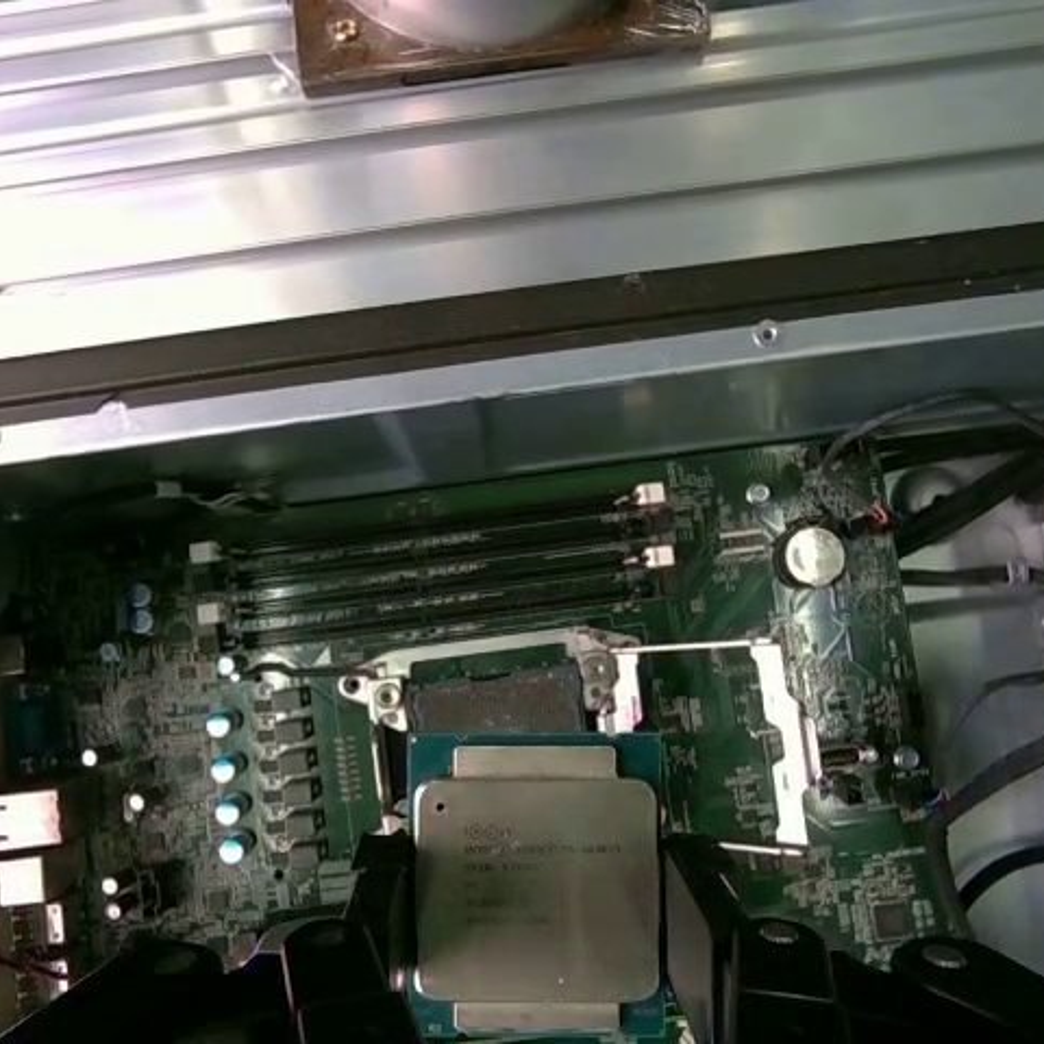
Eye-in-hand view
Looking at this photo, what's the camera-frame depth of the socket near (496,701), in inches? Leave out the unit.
11.3

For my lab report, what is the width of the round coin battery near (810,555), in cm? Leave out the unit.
2.4

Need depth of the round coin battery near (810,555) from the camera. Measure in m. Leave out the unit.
0.289

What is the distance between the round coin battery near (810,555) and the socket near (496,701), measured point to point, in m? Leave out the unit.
0.116

